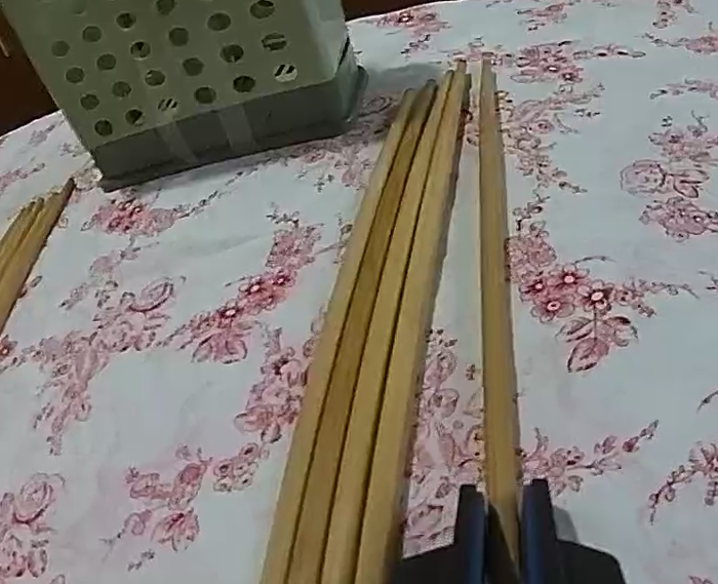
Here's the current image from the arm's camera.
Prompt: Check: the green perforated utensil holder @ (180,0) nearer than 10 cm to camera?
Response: No

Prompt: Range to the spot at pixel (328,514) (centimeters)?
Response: 13.1 cm

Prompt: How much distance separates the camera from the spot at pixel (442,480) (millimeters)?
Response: 133 mm

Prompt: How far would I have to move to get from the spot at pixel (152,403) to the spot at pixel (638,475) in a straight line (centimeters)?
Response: 13.2 cm

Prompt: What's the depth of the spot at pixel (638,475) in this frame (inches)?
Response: 4.7 in

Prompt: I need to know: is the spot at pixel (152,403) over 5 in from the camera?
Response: Yes

